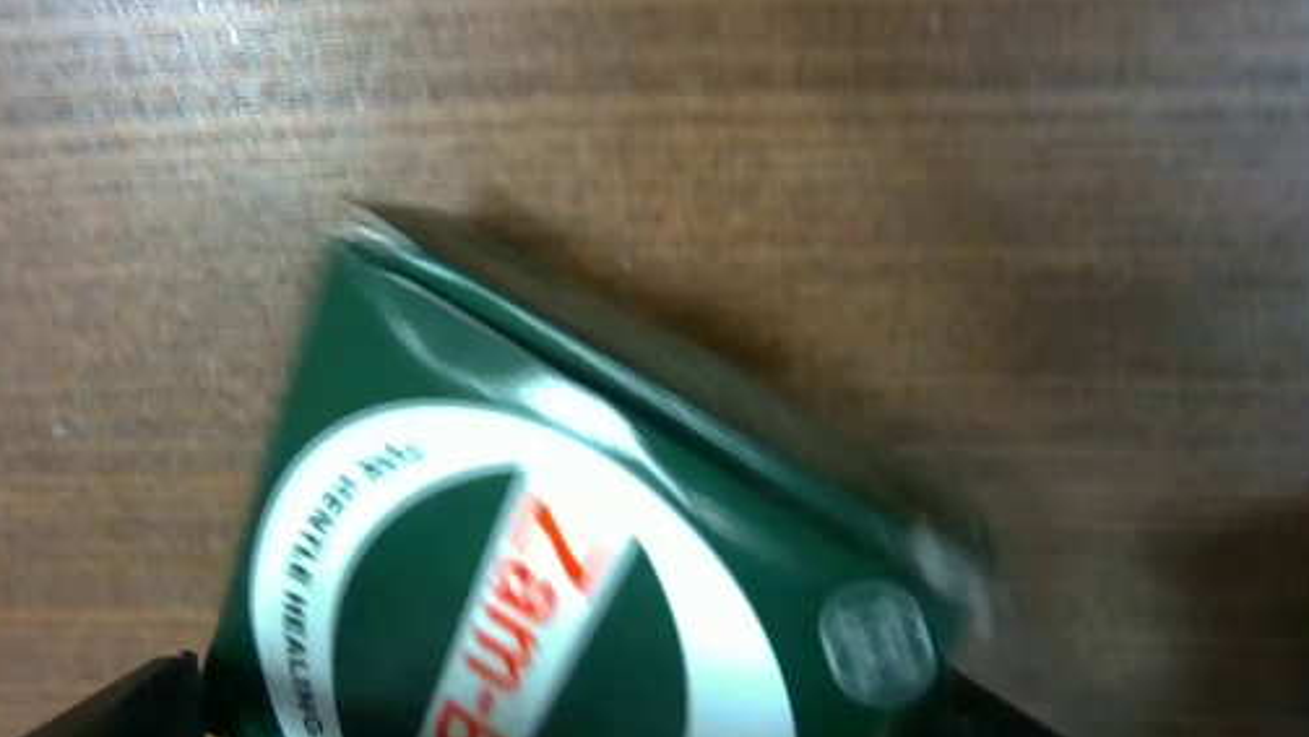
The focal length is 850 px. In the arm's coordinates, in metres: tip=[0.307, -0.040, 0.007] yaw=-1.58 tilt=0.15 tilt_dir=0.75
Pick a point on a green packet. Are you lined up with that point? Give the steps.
Green packet: pixel (599, 602)
Going straight down, the gripper lands at: (548, 700)
Offset right in the picture ~ 0.006 m
Offset up in the picture ~ 0.019 m
Picture right, in the arm's axes = (cos(yaw), sin(yaw)) = (cos(-1.58), sin(-1.58)) = (-0.009, -1.000)
Picture up, in the arm's axes = (-sin(yaw), cos(yaw)) = (1.000, -0.009)
Move = offset right * picture right + offset up * picture up = 0.006 * (-0.009, -1.000) + 0.019 * (1.000, -0.009) = (0.019, -0.006) m
New position = tip + move = (0.307, -0.040) + (0.019, -0.006) = (0.326, -0.046) m
Distance to move = sqrt(0.019**2 + (-0.006)**2) = 0.01992 m
Lined up (within 0.02 m)? 0.01992 < 0.02, so yes
